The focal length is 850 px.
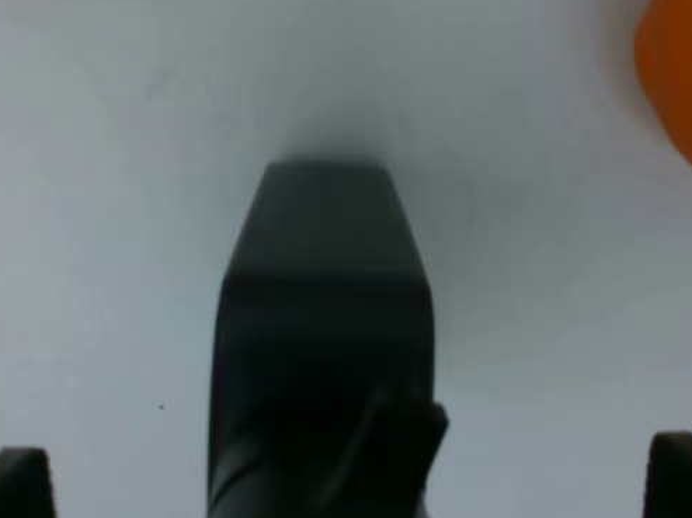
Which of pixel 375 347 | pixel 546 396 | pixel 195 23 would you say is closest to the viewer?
pixel 375 347

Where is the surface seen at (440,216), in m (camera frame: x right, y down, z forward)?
(0.026, -0.011, 0.234)

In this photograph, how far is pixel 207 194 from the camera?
9.02 inches

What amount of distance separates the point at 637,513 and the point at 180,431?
0.459ft

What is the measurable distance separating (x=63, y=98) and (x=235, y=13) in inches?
1.95

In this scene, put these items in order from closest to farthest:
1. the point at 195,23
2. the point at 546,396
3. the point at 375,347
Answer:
1. the point at 375,347
2. the point at 195,23
3. the point at 546,396

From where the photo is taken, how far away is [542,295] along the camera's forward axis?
0.792ft

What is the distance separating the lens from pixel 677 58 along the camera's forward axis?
0.18m

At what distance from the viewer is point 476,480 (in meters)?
0.26

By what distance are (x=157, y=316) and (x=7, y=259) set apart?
43 mm

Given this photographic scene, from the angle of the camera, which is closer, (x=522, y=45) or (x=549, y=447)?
(x=522, y=45)

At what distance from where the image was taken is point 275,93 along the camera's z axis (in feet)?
0.73

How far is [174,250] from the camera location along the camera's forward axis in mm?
233

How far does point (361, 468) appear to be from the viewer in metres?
0.11

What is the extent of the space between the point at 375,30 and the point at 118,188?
79mm

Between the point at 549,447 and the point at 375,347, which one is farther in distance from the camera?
the point at 549,447

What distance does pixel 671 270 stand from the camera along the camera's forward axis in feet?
0.79

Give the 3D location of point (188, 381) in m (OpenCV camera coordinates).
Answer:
(-0.045, 0.035, 0.245)

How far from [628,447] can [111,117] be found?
0.17 m

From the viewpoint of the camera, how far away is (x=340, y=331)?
137mm

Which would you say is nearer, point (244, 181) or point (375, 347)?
point (375, 347)

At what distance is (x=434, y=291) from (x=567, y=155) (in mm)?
51

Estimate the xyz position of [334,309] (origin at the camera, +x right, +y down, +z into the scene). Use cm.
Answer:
(-0.2, 0.8, 13.8)
